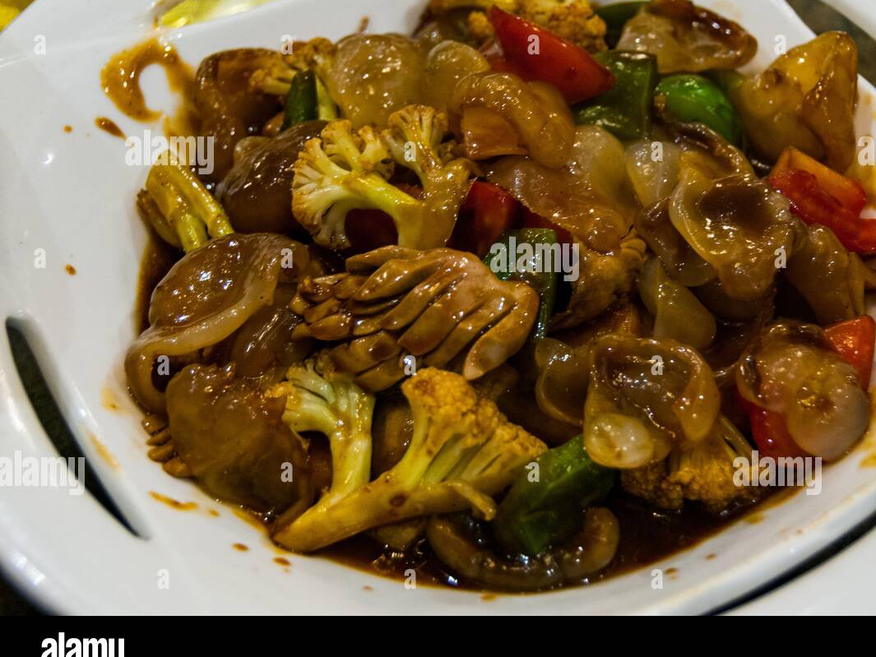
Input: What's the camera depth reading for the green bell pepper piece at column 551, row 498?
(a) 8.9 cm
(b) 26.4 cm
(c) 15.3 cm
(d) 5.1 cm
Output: b
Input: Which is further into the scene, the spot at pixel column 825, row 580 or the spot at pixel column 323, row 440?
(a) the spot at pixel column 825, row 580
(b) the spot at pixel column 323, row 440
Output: b
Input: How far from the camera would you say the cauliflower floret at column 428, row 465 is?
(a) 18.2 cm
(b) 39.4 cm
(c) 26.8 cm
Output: c
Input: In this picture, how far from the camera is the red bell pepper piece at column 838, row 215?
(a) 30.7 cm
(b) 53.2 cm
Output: a
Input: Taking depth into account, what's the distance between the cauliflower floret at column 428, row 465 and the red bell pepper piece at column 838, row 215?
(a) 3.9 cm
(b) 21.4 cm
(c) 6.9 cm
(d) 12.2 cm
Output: d
